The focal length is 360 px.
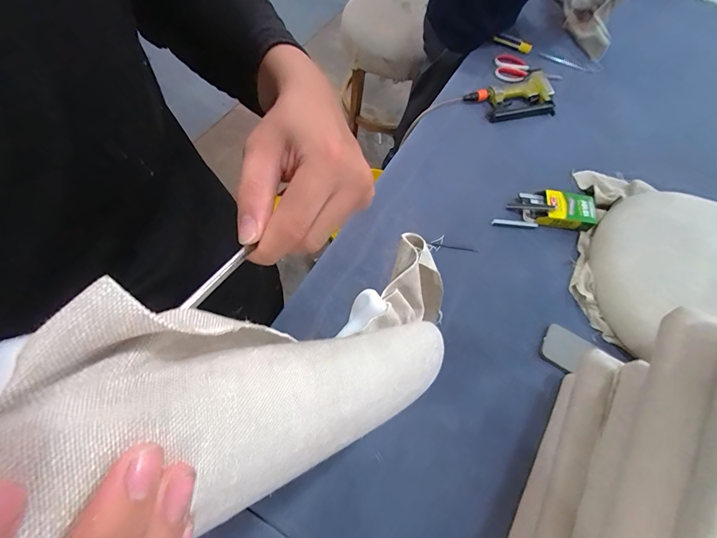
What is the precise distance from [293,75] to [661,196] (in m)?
0.925

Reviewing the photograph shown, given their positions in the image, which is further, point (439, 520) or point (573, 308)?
point (573, 308)

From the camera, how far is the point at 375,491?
59.1 centimetres

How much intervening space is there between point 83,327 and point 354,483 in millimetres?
588

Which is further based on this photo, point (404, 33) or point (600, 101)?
point (404, 33)

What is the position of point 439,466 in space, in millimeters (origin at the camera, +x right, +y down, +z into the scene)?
(136, 329, 600)

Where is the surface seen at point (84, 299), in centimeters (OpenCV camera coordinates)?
(-9.0, 1.0, 11.8)

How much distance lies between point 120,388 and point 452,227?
0.755m

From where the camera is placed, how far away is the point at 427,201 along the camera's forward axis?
0.850m

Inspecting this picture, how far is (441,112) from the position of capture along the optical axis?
96.9cm

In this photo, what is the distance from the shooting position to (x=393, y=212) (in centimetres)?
81.1

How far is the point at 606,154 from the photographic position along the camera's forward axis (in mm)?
1104

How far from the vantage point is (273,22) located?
0.316m

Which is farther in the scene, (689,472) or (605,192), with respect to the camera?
(605,192)

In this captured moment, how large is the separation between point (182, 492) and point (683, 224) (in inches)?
40.99

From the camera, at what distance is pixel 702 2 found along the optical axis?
4.130 ft

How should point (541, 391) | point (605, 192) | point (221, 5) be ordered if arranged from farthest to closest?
point (605, 192) → point (541, 391) → point (221, 5)

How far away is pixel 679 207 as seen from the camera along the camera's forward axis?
80.5 cm

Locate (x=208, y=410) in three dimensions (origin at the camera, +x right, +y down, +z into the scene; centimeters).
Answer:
(-5.9, 5.6, 14.1)

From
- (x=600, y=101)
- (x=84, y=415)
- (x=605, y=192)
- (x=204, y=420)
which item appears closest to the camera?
(x=84, y=415)

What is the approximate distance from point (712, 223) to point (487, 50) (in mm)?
720

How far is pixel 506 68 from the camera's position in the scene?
102.5cm

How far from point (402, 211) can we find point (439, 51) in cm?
65.8
